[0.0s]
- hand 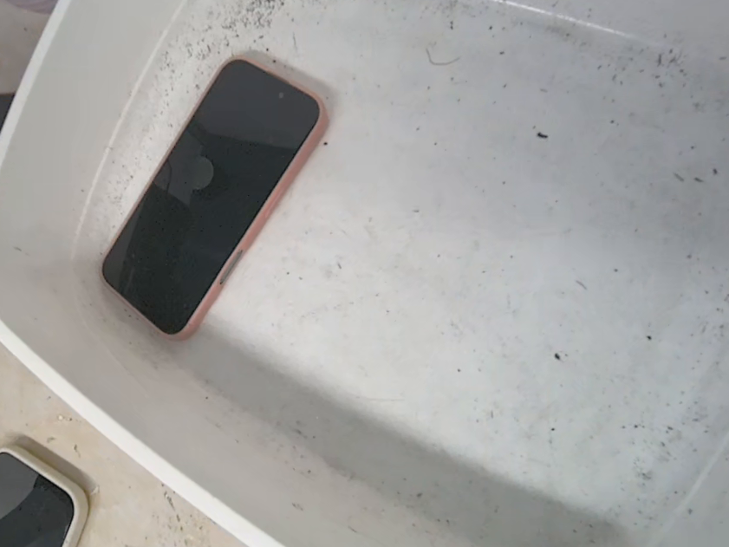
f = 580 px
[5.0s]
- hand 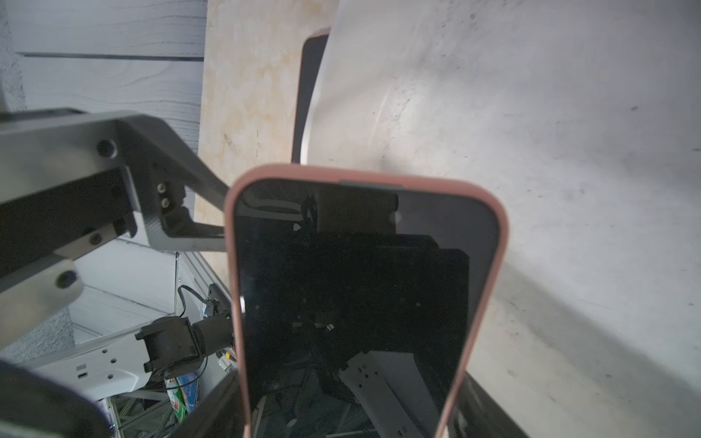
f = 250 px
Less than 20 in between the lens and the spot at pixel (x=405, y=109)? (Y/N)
Y.
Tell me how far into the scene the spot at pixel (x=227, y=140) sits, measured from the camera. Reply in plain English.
17.5 in, roughly.
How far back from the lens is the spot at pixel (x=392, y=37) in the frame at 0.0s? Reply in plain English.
Close to 12.9 in.
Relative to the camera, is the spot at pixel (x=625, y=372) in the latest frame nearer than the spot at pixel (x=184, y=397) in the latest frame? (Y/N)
Y.
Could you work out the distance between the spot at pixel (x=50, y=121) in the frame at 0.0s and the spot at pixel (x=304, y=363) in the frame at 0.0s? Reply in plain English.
Roughly 7.4 in.
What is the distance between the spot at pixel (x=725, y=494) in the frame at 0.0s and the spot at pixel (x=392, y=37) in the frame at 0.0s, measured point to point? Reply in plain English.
Looks like 9.2 in.
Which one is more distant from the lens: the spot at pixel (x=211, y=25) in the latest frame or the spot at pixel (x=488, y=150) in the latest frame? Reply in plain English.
The spot at pixel (x=211, y=25) in the latest frame is further.
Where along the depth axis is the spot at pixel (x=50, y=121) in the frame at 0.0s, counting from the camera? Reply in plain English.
Approximately 11.5 in.
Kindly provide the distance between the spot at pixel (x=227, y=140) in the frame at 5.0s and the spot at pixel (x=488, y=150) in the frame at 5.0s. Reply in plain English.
I get 16.8 in.
